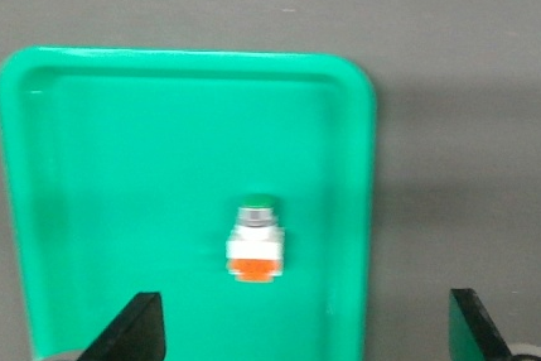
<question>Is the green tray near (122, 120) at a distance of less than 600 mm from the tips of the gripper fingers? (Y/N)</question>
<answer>Y</answer>
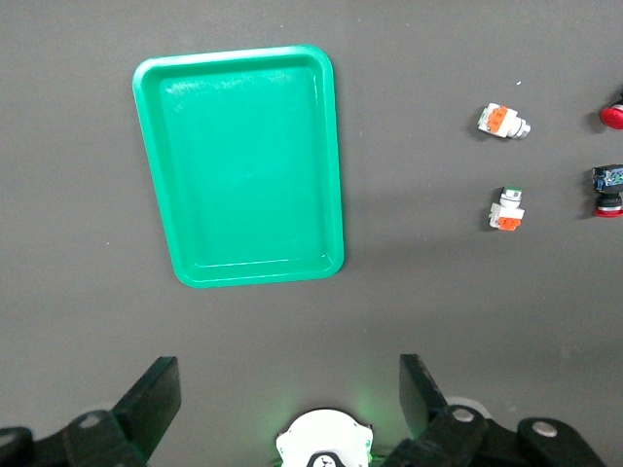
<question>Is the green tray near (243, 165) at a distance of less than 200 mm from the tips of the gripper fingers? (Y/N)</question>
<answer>N</answer>
